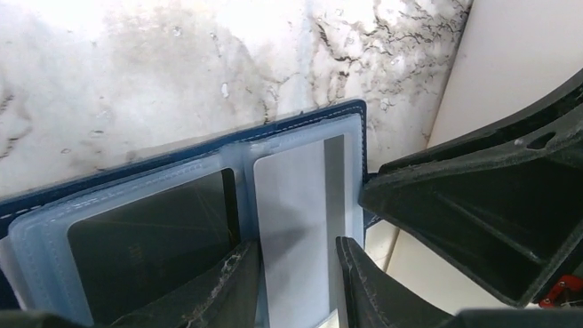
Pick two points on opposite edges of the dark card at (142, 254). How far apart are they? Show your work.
Physical span: about 5.1 cm
Edge pixels: (80, 277), (237, 220)
Span in pixels = sqrt((237 - 80)^2 + (277 - 220)^2) = 167 px
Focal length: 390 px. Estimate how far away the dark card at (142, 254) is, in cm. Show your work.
Distance from the camera = focal length * physical span / span in pixels = 390 * 5.1 / 167 = 11.9 cm
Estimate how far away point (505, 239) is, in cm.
14.4
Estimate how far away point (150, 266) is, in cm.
11.9
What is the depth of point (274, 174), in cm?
14.5
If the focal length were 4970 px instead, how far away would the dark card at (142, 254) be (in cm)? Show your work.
Distance from the camera = focal length * physical span / span in pixels = 4970 * 5.1 / 167 = 151.8 cm
